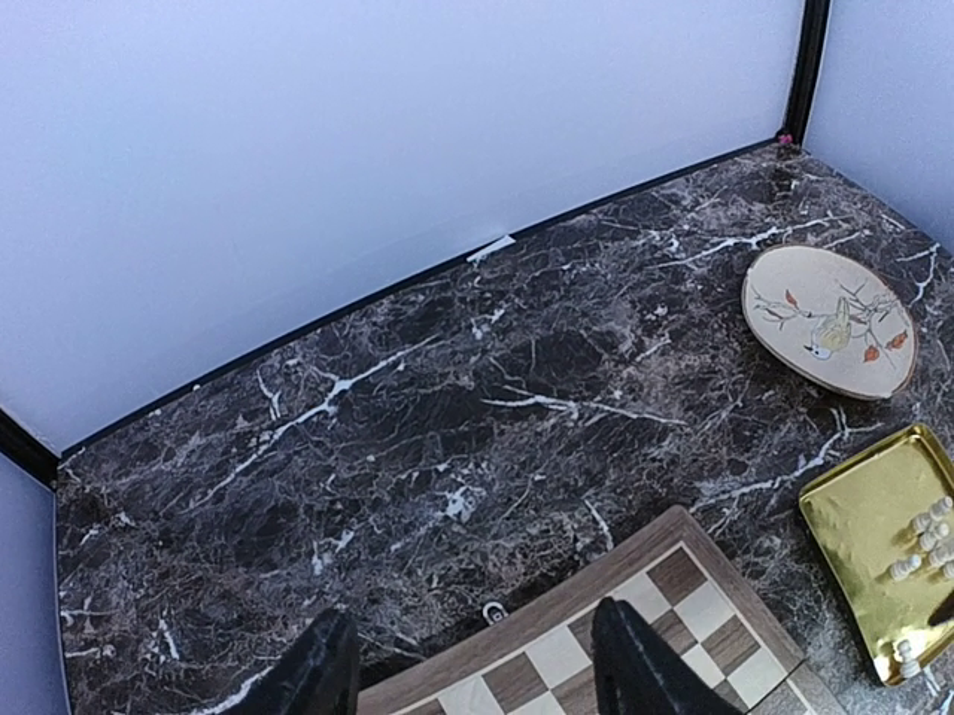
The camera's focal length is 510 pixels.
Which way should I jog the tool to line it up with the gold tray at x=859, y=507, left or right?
right
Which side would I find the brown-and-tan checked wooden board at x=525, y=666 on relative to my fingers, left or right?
right
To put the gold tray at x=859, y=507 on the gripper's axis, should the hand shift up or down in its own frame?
down
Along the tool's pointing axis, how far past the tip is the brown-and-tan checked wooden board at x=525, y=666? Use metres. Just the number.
0.110
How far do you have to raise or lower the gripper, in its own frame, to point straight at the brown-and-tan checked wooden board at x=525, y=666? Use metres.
down 0.194
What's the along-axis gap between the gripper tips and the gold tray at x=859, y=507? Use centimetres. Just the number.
17.3
